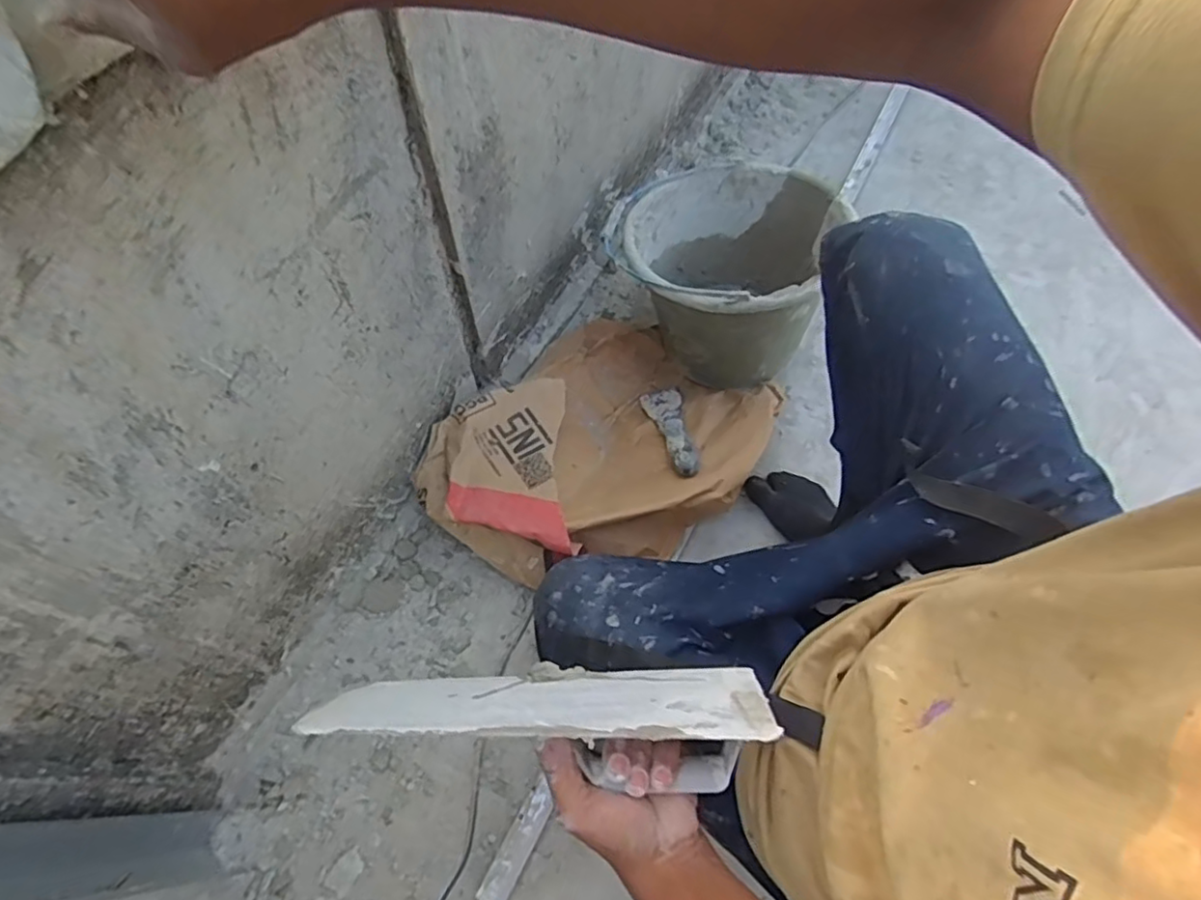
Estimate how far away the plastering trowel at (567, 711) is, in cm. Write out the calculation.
Endpoints: (301, 718), (783, 734)
True span ≈ 32.2 cm
Span in pixels = √((783 - 301)² + (734 - 718)²) = 482 px
Focal length ≈ 630 px
Distance from the camera = focal length · true span / span in pixels = 630 · 32.2 / 482 = 42.1 cm
